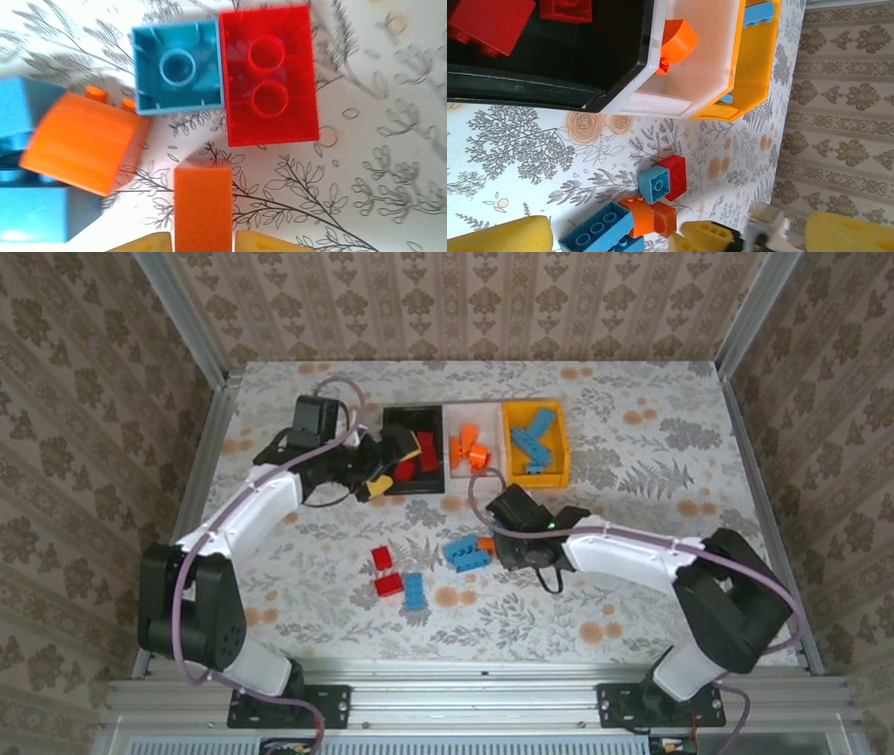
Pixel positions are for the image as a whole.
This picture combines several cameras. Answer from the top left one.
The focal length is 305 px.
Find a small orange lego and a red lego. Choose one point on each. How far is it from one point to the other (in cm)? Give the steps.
Small orange lego: pixel (203, 212), depth ~ 9.6 cm
Red lego: pixel (268, 75), depth ~ 10.8 cm
Gap across the image ~ 5.1 cm
Depth gap = 10.8 - 9.6 = 1.2 cm
Distance = sqrt(gap across the image**2 + depth gap**2) = sqrt(5.1**2 + 1.2**2) = 5.2 cm
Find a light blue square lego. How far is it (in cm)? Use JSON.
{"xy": [176, 68], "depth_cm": 11.2}
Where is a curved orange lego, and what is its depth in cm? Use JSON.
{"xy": [85, 141], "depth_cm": 10.3}
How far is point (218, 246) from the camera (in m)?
0.096
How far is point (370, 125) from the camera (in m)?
0.127
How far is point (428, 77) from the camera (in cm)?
12.5
